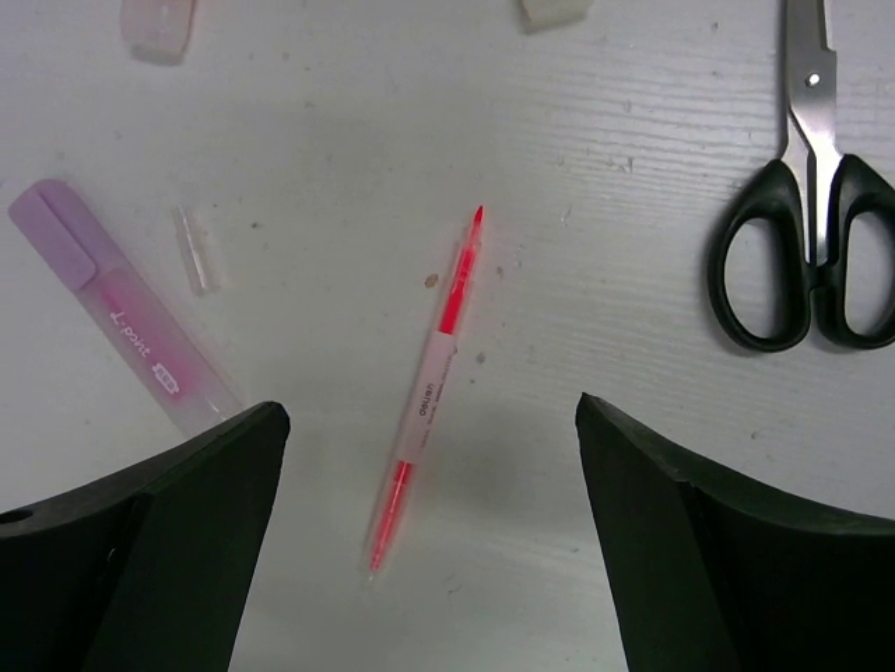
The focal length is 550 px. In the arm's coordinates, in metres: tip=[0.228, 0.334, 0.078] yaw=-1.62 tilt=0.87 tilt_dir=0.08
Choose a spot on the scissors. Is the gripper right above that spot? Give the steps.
Scissors: at (811, 266)
Where the gripper would land: (457, 391)
Error right in the picture: about 0.115 m
Error up in the picture: about 0.041 m
Picture right, in the arm's axes = (cos(yaw), sin(yaw)) = (cos(-1.62), sin(-1.62)) = (-0.049, -0.999)
Picture up, in the arm's axes = (-sin(yaw), cos(yaw)) = (0.999, -0.049)
Move = error right * picture right + error up * picture up = 0.115 * (-0.049, -0.999) + 0.041 * (0.999, -0.049) = (0.035, -0.117) m
Goal = tip + move = (0.228, 0.334) + (0.035, -0.117) = (0.263, 0.217) m
Distance to move = sqrt(0.035^2 + (-0.117)^2) = 0.122 m
Lined up (within 0.02 m)? 0.122 >= 0.02, so no
